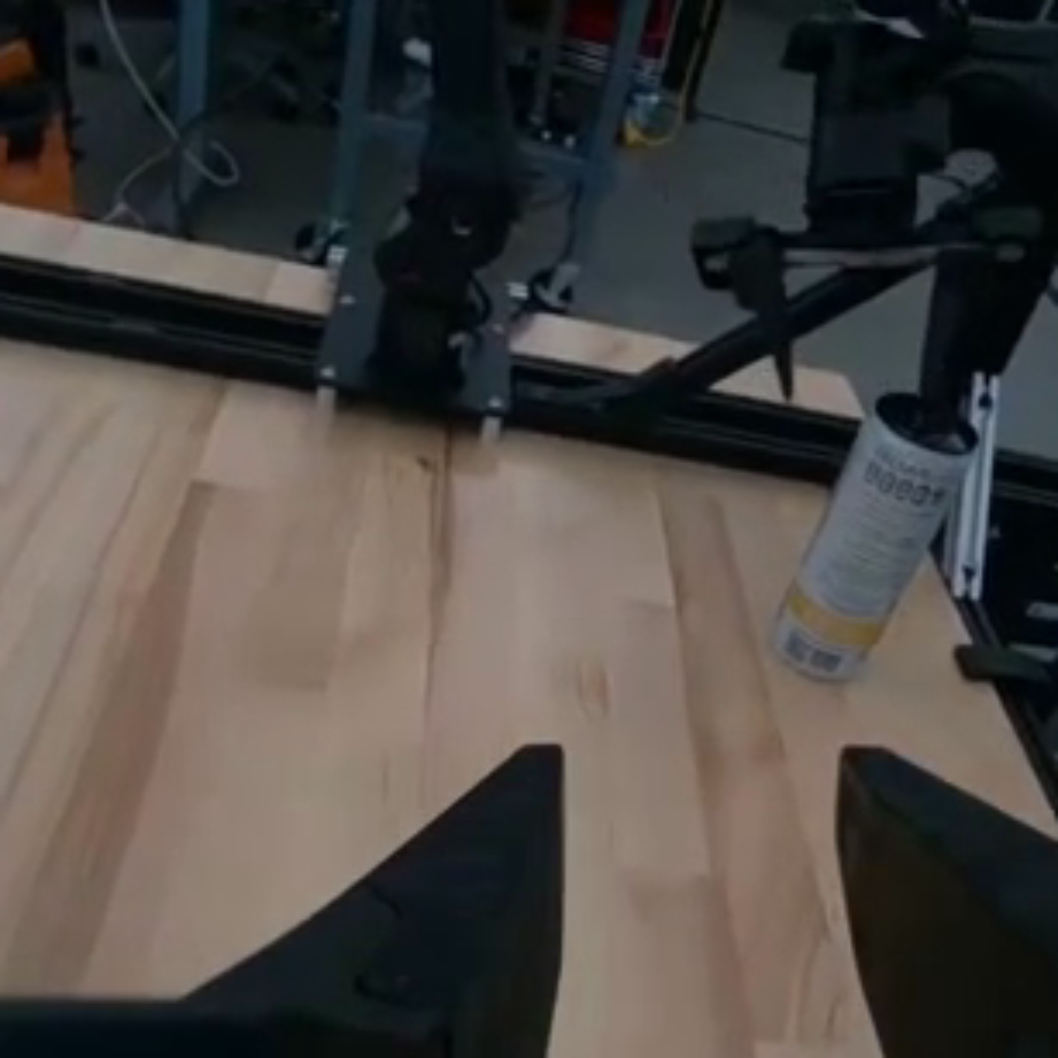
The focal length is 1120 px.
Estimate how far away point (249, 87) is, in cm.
336.8
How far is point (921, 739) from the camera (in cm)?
61.9
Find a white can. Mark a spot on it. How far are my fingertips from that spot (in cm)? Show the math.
Where the fingertips would meet: at (724, 809), depth ≈ 11.0 cm
White can: at (908, 463), depth ≈ 54.7 cm
Ahead = object depth - fingertip depth = 54.7 - 11.0 = 43.7 cm
Right of the fingertips ≈ 13.1 cm
Down from the fingertips ≈ -9.3 cm
Straight-line distance = √(ahead² + right² + down²) = √(43.7² + 13.1² + (-9.3)²) = 46.6 cm
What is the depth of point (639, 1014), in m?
0.442
